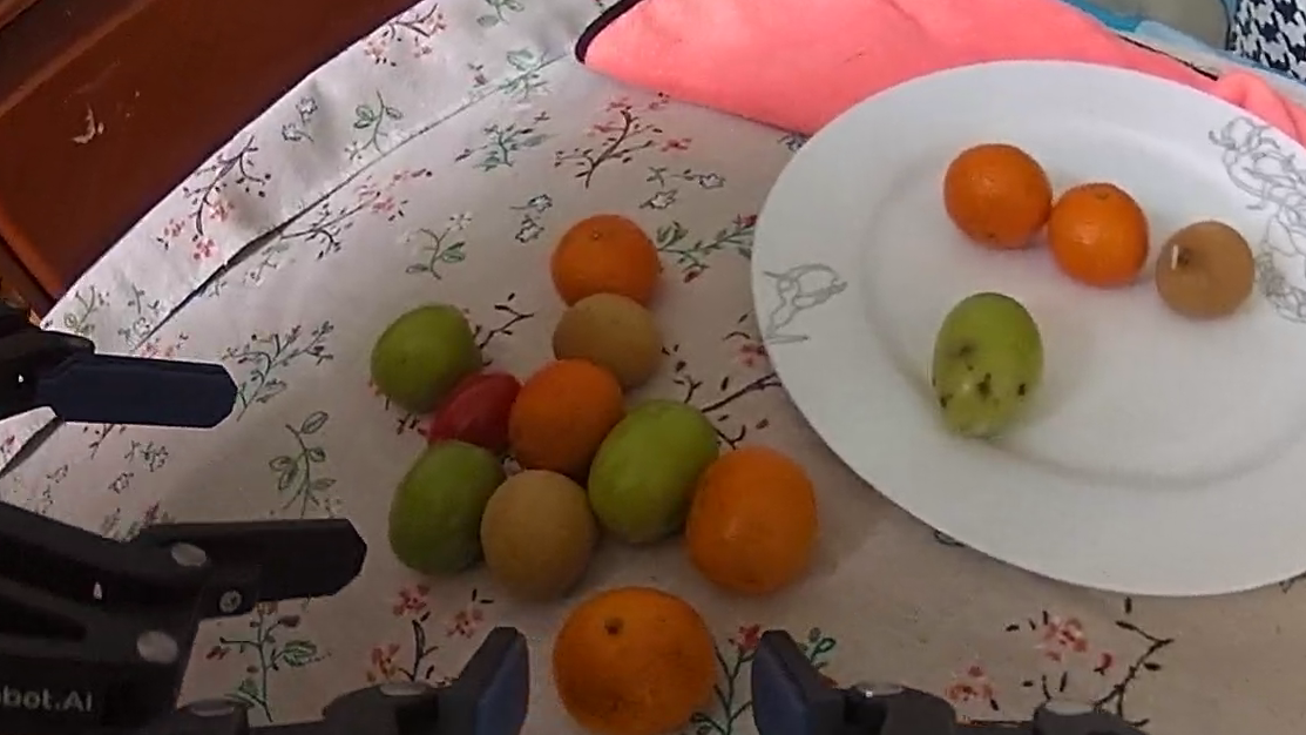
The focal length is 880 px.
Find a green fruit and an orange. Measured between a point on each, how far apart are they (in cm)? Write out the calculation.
Green fruit: at (649, 463), depth ≈ 20.2 cm
Orange: at (636, 659), depth ≈ 14.8 cm
Gap in the image plane ≈ 3.3 cm
Depth gap = 20.2 - 14.8 = 5.4 cm
Distance = sqrt(gap in the image plane^2 + depth gap^2) = sqrt(3.3^2 + 5.4^2) = 6.3 cm
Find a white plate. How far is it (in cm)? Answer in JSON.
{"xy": [1177, 457], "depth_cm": 18.5}
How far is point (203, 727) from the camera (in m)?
0.08
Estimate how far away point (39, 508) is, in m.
0.29
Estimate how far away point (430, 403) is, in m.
0.25
